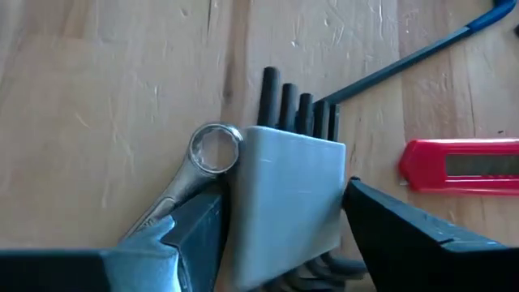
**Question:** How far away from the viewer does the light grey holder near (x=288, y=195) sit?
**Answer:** 8.9cm or so.

